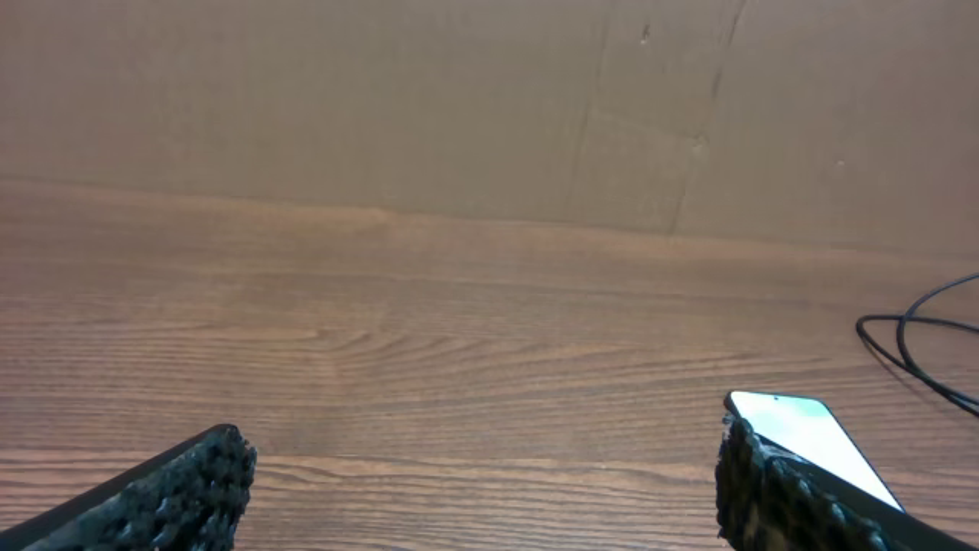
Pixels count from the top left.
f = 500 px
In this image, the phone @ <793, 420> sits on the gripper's right.
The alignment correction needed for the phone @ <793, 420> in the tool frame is 22 centimeters to the right and 18 centimeters down.
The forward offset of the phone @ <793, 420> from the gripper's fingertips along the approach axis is 20 centimeters.
